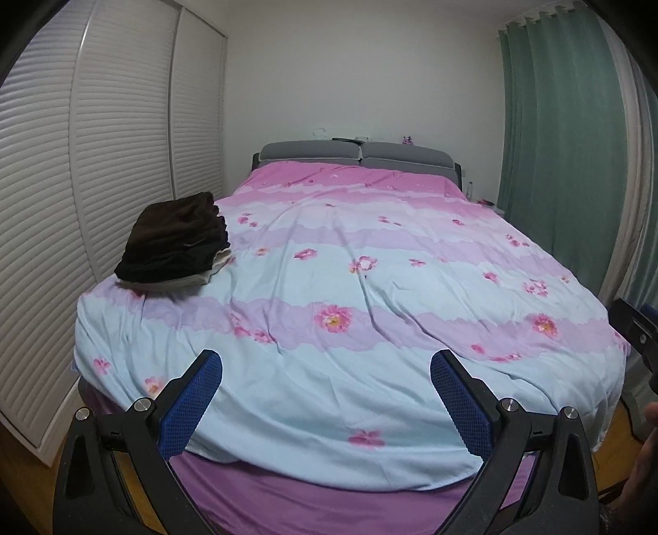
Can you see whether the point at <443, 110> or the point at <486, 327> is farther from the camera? The point at <443, 110>
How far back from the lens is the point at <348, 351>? 1.4 feet
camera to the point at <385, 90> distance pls 6.2 feet
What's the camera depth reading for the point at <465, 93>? 5.6 feet
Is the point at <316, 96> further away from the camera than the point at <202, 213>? Yes
